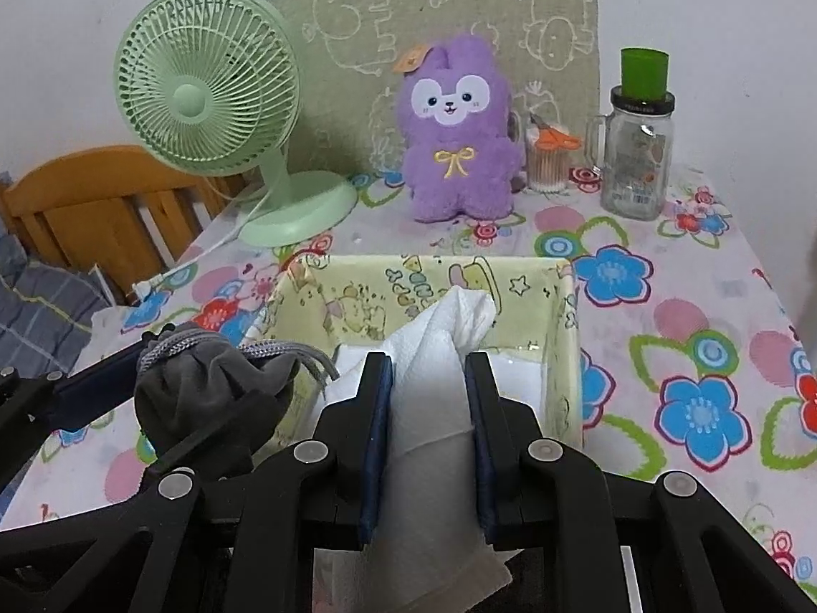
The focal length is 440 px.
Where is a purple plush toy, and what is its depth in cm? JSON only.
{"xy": [462, 160], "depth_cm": 47.4}
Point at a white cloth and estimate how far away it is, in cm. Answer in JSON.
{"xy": [426, 568], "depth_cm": 7.1}
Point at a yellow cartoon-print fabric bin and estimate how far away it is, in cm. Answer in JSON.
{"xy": [327, 302], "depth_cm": 33.1}
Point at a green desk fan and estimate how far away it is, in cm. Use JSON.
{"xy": [207, 86], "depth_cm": 36.2}
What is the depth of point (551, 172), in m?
0.519
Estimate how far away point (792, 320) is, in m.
0.660
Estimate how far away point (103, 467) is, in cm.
27.9
